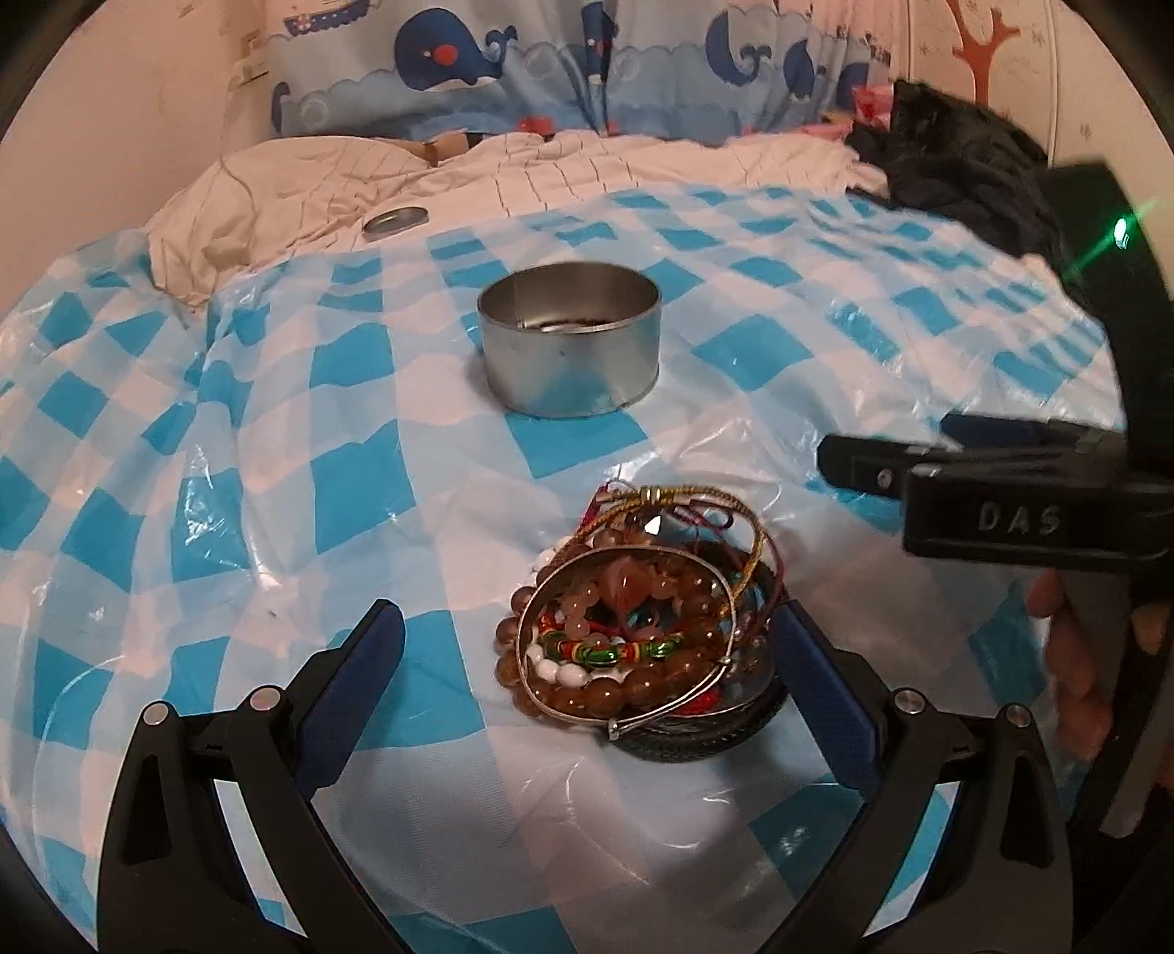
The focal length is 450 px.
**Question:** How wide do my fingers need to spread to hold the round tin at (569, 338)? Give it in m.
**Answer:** Close to 0.090 m.

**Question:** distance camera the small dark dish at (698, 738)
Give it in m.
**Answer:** It's 0.106 m away.

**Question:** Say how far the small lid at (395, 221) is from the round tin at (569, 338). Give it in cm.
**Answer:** Roughly 55.0 cm in a straight line.

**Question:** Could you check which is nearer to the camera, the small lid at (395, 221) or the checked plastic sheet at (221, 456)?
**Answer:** I'd say the checked plastic sheet.

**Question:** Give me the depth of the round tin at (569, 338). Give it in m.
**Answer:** 0.194 m.

